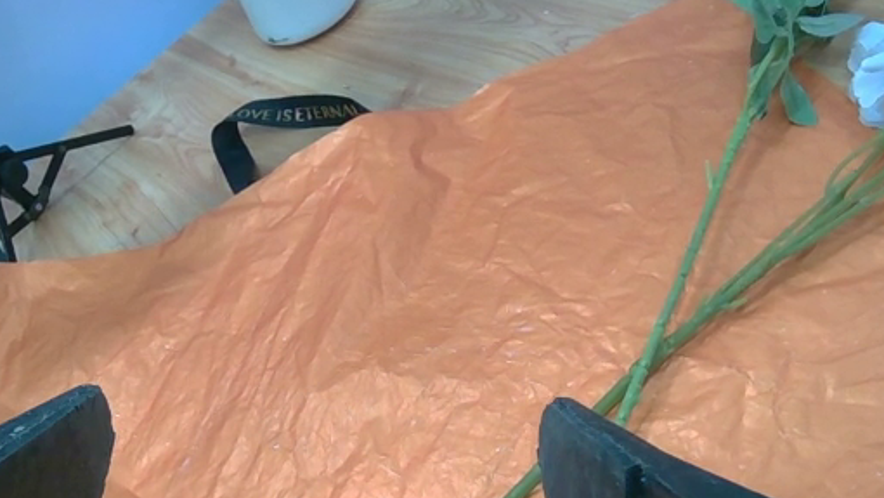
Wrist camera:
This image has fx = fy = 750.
[request] which way to nudge the arm for the black strap seen at (x=314, y=110), left or right
[reply] left
[request] Along the tool's pointing axis, how far past the tip is the black strap seen at (x=314, y=110) (m)?
[reply] ~0.384 metres
[request] Am I, at my fingertips, closer than 0.3 metres to the paper seen at (x=330, y=349)? True or false?
[reply] true
